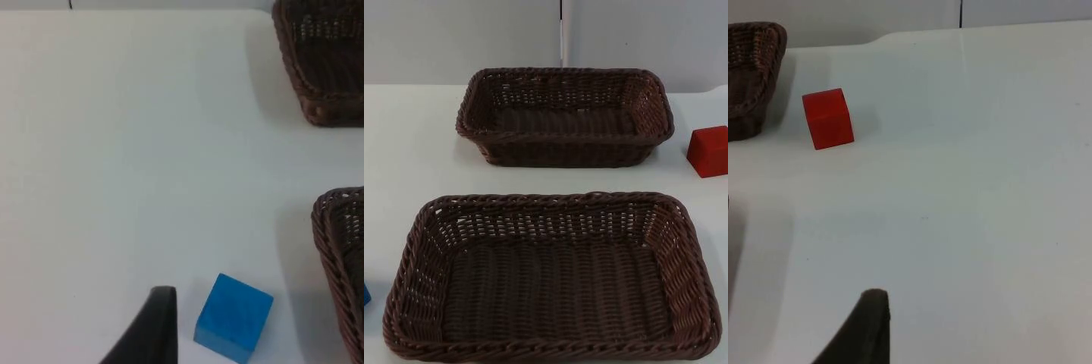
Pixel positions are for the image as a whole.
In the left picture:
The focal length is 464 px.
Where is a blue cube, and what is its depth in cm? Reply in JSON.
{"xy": [234, 317], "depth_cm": 36.8}
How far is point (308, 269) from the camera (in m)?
0.448
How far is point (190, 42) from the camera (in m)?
0.635
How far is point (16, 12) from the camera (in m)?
0.655
